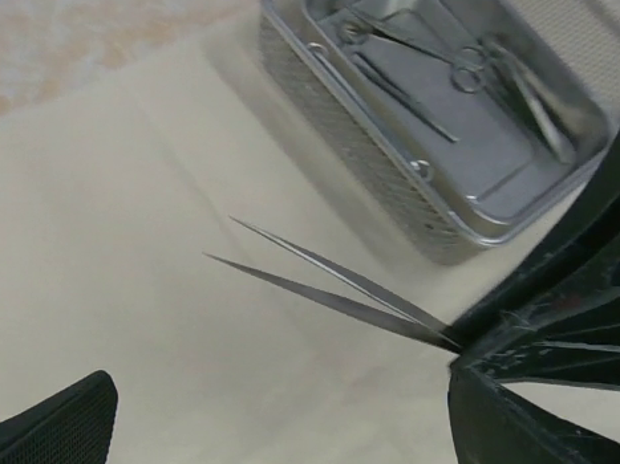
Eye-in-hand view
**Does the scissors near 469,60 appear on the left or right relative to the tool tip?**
right

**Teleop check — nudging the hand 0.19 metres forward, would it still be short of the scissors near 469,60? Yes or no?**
yes

